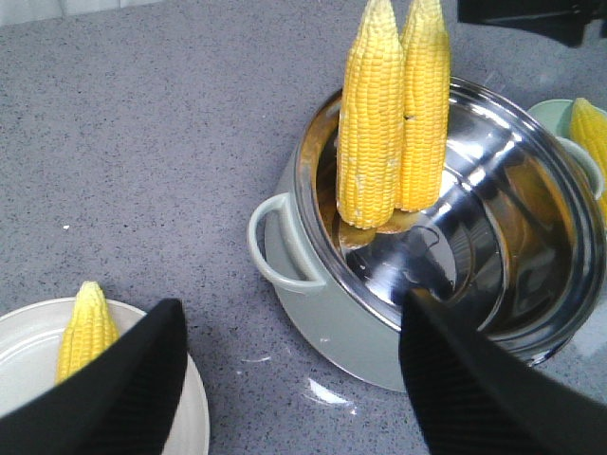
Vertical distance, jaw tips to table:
286 millimetres
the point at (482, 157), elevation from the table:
92 millimetres
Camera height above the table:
403 millimetres
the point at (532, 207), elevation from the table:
100 millimetres
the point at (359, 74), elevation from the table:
184 millimetres
